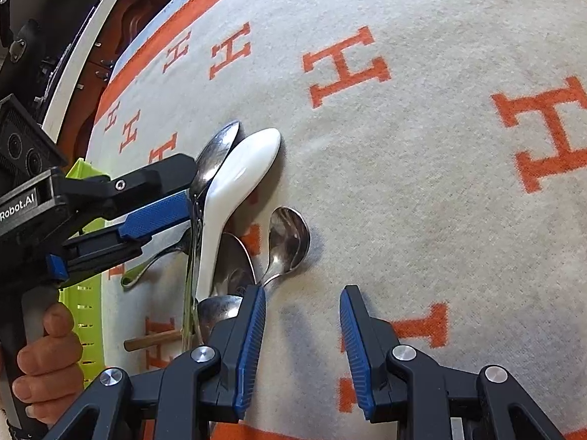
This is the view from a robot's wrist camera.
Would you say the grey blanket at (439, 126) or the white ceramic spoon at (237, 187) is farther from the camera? white ceramic spoon
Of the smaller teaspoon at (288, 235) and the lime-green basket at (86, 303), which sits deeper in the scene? lime-green basket
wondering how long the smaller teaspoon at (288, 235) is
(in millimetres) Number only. 32
